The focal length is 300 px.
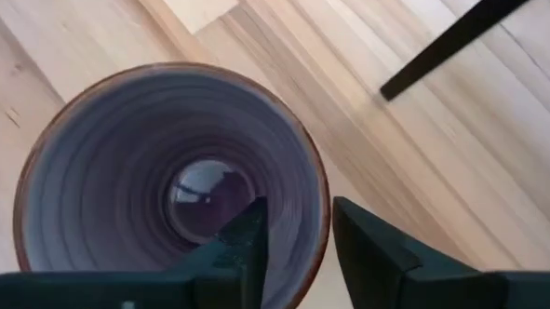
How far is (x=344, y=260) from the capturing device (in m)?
0.095

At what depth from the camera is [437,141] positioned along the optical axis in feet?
0.664

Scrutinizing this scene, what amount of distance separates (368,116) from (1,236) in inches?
9.38

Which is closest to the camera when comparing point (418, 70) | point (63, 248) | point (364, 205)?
point (63, 248)

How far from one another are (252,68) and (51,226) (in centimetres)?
14.7

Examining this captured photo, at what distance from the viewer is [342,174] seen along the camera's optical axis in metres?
0.194

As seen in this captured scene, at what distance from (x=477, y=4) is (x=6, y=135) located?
0.262 metres

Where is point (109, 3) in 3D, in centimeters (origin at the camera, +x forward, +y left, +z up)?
(20.7, 11.5, 10.5)

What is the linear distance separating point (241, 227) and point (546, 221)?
22.3 centimetres

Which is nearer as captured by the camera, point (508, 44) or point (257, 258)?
point (257, 258)

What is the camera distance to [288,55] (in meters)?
0.208

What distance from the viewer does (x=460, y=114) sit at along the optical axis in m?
0.207

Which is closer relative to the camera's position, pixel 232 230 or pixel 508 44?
pixel 232 230

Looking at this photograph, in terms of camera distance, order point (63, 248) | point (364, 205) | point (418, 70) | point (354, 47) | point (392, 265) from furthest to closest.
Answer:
point (354, 47) → point (364, 205) → point (418, 70) → point (63, 248) → point (392, 265)

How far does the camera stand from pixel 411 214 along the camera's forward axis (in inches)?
7.57

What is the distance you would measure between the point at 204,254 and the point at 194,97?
0.074 m

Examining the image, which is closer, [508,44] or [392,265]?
[392,265]

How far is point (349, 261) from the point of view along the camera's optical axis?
0.296 ft

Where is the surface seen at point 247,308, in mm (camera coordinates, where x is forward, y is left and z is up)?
(70, 7, -36)

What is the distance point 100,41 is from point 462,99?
9.95 inches

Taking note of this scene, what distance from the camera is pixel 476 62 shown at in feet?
0.706

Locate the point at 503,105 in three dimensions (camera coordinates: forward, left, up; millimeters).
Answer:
(210, -160, 34)

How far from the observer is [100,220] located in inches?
4.67
